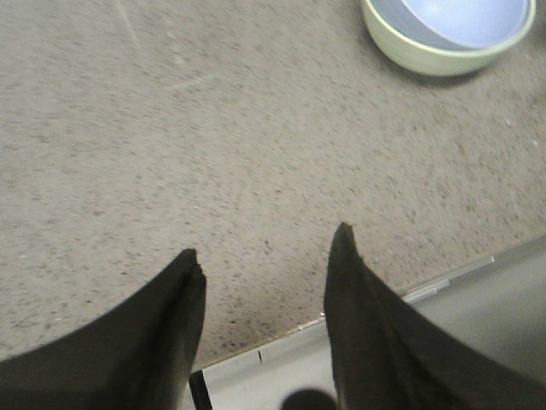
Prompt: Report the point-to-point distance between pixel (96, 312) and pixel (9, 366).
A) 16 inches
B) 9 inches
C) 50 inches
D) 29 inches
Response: B) 9 inches

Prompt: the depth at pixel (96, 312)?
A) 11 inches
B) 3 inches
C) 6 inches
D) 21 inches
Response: A) 11 inches

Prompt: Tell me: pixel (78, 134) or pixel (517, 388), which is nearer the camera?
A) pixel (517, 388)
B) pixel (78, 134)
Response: A) pixel (517, 388)

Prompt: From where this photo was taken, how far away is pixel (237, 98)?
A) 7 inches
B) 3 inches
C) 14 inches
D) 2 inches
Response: C) 14 inches

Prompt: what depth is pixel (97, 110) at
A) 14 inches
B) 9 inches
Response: A) 14 inches

